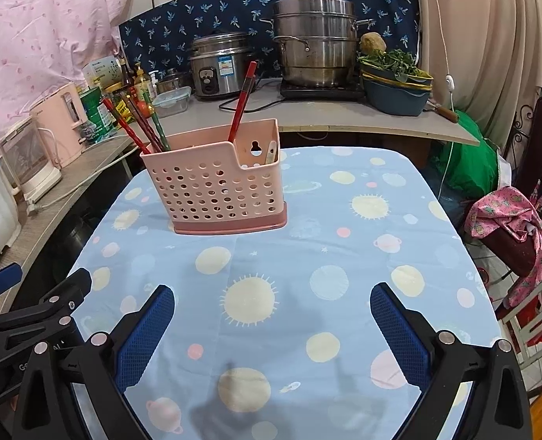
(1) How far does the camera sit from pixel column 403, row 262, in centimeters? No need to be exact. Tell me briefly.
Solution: Along the camera's viewing axis, pixel column 403, row 262 is 28cm out.
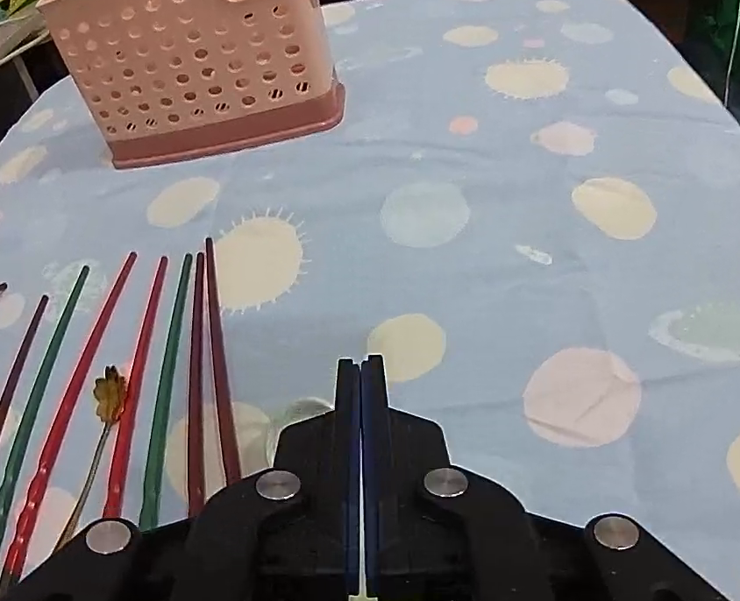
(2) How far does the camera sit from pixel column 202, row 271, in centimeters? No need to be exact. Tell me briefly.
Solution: Along the camera's viewing axis, pixel column 202, row 271 is 29cm out.
